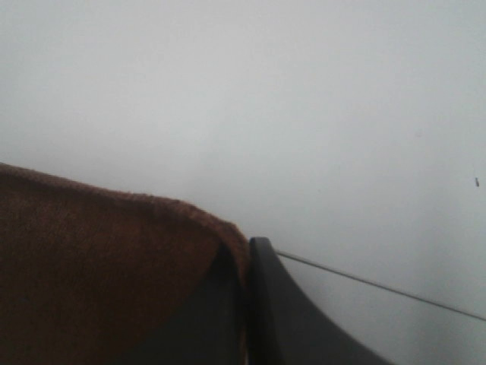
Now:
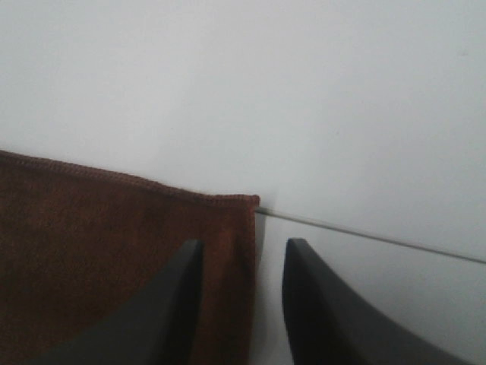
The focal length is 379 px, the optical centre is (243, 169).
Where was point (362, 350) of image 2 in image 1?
on the gripper
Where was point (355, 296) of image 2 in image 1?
on the gripper
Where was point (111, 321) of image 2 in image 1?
on the gripper
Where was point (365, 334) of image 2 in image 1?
on the gripper
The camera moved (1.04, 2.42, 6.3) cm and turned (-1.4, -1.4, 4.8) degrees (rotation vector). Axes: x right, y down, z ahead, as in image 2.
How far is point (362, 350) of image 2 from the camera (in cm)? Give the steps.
Same point in image 1: it moves with the camera, so can't triangulate
Depth by eye ≈ 6.3 cm
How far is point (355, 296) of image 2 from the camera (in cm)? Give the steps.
Same point in image 1: it moves with the camera, so can't triangulate
Depth by eye ≈ 8.5 cm
